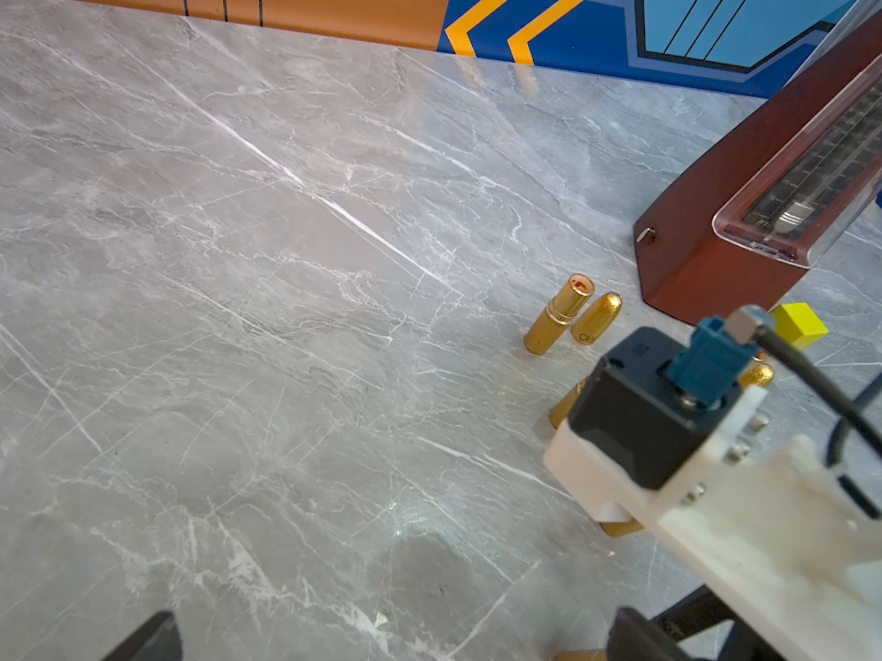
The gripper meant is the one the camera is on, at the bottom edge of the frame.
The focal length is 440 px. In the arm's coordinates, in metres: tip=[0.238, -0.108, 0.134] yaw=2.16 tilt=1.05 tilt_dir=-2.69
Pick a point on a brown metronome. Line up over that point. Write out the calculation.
Brown metronome: pixel (732, 235)
Spot straight below the gripper: (334, 655)
Error right in the image ~ 0.257 m
Error up in the image ~ 0.243 m
Image right, in the arm's axes = (cos(yaw), sin(yaw)) = (cos(2.16), sin(2.16)) = (-0.556, 0.831)
Image up, in the arm's axes = (-sin(yaw), cos(yaw)) = (-0.831, -0.556)
Move = error right * image right + error up * image up = 0.257 * (-0.556, 0.831) + 0.243 * (-0.831, -0.556) = (-0.345, 0.078) m
Target = tip + move = (0.238, -0.108) + (-0.345, 0.078) = (-0.107, -0.030) m
Length of the move = sqrt((-0.345)**2 + 0.078**2) = 0.354 m
Lined up before moving (within 0.02 m)? 0.354 >= 0.02, so no
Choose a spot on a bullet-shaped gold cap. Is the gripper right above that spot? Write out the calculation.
Bullet-shaped gold cap: pixel (596, 319)
Spot straight below the gripper: (334, 655)
Error right in the image ~ 0.164 m
Error up in the image ~ 0.190 m
Image right, in the arm's axes = (cos(yaw), sin(yaw)) = (cos(2.16), sin(2.16)) = (-0.556, 0.831)
Image up, in the arm's axes = (-sin(yaw), cos(yaw)) = (-0.831, -0.556)
Move = error right * image right + error up * image up = 0.164 * (-0.556, 0.831) + 0.190 * (-0.831, -0.556) = (-0.249, 0.031) m
Target = tip + move = (0.238, -0.108) + (-0.249, 0.031) = (-0.011, -0.077) m
Length of the move = sqrt((-0.249)**2 + 0.031**2) = 0.251 m
Lined up (within 0.02 m)? 0.251 >= 0.02, so no
